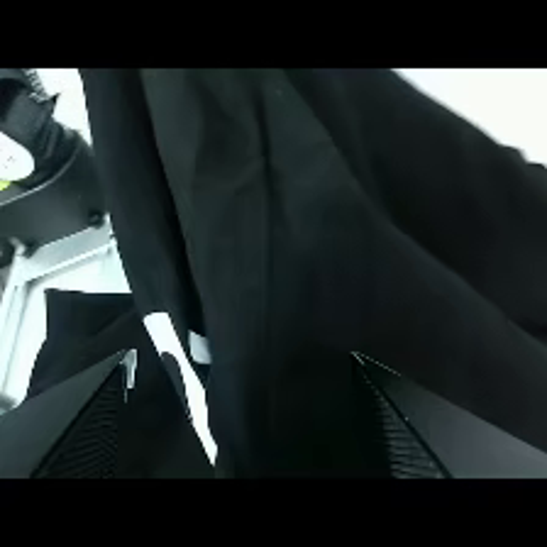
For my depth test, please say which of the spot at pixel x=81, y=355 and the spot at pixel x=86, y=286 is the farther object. the spot at pixel x=86, y=286
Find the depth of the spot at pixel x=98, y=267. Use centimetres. approx. 61.3cm
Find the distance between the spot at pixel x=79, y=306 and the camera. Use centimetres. approx. 42.5cm
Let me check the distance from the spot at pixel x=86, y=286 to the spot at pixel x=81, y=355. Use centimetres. approx. 20.4cm
